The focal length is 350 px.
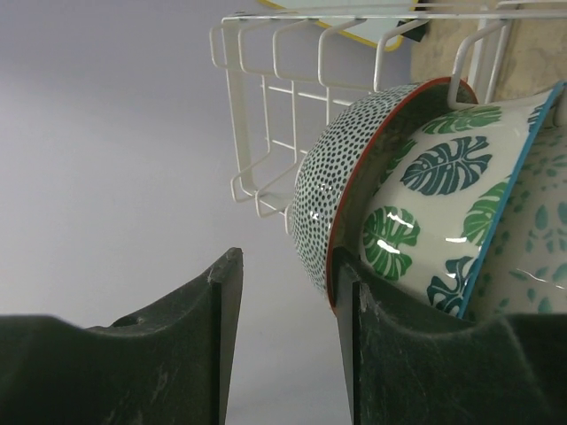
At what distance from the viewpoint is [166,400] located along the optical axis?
6.4 centimetres

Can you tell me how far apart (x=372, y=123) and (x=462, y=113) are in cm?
2.9

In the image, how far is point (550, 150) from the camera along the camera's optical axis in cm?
9.2

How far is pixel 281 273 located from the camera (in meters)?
0.567

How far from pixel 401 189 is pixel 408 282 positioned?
28mm

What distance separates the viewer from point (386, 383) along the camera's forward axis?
6.9 cm

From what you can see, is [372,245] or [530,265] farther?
[372,245]

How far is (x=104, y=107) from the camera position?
1.602ft

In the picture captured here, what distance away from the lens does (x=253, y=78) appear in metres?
0.478

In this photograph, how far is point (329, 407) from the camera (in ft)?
2.136

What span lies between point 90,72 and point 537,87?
51.5 cm

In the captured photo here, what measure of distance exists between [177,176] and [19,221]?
10.39 inches

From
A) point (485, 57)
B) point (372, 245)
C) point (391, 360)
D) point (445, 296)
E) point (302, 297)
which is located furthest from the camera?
point (302, 297)

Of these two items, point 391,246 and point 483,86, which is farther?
point 483,86

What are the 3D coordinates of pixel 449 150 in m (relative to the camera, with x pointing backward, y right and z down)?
(-0.101, 0.047, -0.020)

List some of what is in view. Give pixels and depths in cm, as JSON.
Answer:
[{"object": "green-leaf bowl", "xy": [444, 189], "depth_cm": 9.6}]

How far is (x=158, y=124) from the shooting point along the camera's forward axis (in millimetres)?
496

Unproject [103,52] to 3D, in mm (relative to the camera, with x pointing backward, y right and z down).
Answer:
(-467, -253, -224)
